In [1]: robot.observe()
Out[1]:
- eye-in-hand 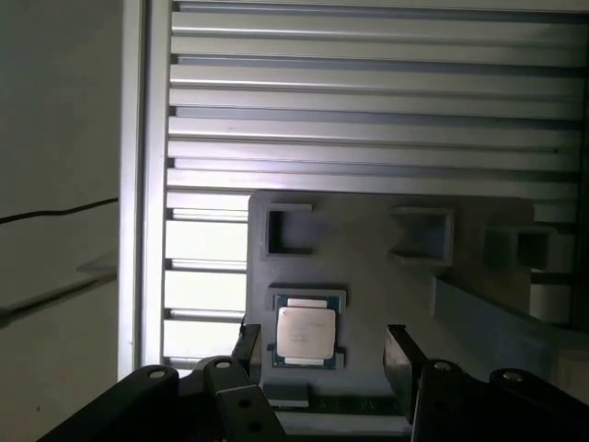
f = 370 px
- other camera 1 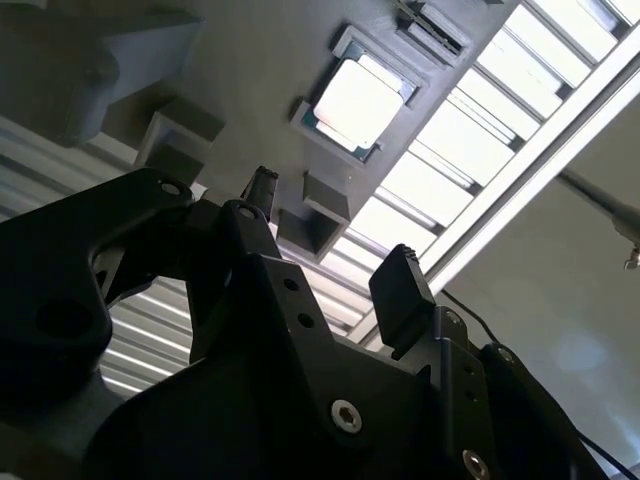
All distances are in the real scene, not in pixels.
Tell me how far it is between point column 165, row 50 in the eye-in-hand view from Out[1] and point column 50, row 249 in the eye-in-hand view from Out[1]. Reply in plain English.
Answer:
The distance of point column 165, row 50 in the eye-in-hand view from Out[1] from point column 50, row 249 in the eye-in-hand view from Out[1] is about 111.6 centimeters.
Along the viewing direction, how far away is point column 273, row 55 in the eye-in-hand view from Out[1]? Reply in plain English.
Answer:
The distance from the camera to point column 273, row 55 in the eye-in-hand view from Out[1] comes out to 27.8 centimeters.
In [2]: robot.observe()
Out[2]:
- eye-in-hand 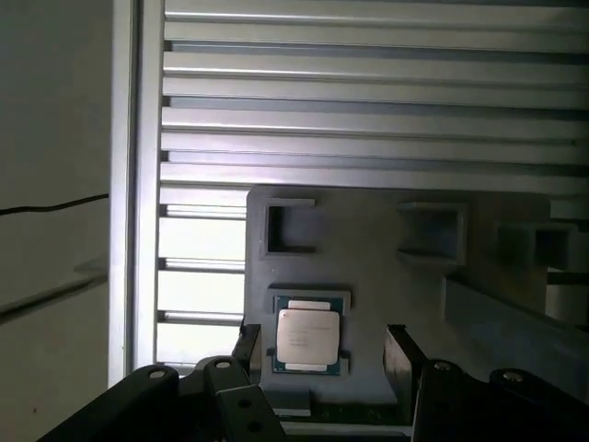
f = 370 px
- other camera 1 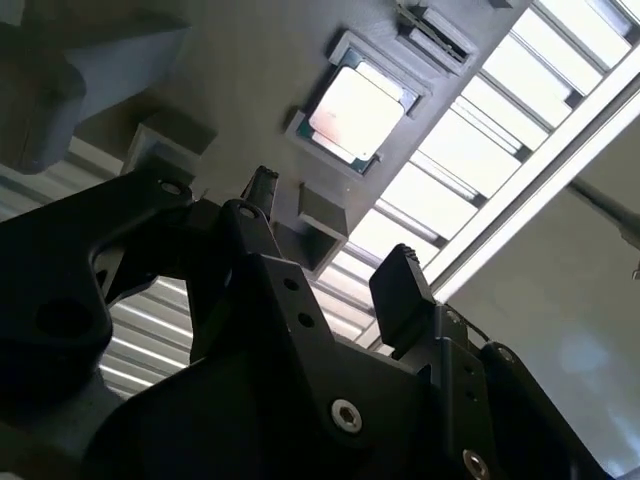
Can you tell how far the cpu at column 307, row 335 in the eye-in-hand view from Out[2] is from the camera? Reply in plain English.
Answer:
Measured from the camera, the cpu at column 307, row 335 in the eye-in-hand view from Out[2] is 24.9 centimeters away.
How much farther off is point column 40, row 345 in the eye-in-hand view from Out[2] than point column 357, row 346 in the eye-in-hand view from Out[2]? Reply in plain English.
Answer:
Behind point column 357, row 346 in the eye-in-hand view from Out[2], at a greater camera distance, sits point column 40, row 345 in the eye-in-hand view from Out[2], by 87.3 centimeters.
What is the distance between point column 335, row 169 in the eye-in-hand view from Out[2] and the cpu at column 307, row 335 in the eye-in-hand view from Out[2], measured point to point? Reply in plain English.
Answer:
The vector from point column 335, row 169 in the eye-in-hand view from Out[2] to the cpu at column 307, row 335 in the eye-in-hand view from Out[2] has a length of 11.8 centimeters.
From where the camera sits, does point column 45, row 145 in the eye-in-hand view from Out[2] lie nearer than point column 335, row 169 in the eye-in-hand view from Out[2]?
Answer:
nope
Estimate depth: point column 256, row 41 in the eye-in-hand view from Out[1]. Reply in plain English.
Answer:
Along the camera's viewing axis, point column 256, row 41 in the eye-in-hand view from Out[1] is 27.8 centimeters out.
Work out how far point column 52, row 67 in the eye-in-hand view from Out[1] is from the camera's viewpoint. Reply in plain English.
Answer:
Measured from the camera, point column 52, row 67 in the eye-in-hand view from Out[1] is 112.0 centimeters away.
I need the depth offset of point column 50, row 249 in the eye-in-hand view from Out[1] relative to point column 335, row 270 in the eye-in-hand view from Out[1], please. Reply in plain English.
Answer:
Relative to the camera, point column 50, row 249 in the eye-in-hand view from Out[1] is deeper than point column 335, row 270 in the eye-in-hand view from Out[1] by 86.3 centimeters.
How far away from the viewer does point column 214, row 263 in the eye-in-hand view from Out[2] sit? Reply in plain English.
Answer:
The depth of point column 214, row 263 in the eye-in-hand view from Out[2] is 27.0 centimeters.
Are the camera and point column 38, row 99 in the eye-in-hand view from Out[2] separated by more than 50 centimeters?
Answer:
yep
